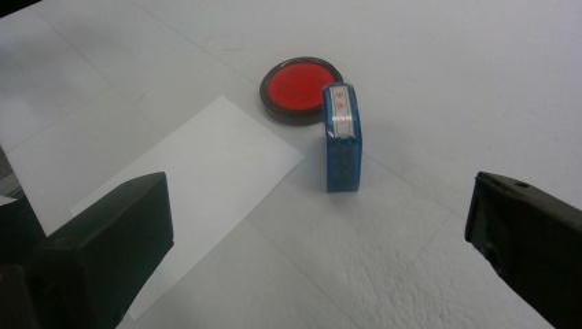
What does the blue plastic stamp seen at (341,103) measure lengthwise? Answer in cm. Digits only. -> 6.9
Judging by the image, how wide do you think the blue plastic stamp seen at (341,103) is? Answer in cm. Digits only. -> 1.8
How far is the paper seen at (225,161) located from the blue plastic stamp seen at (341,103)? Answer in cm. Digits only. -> 10.3
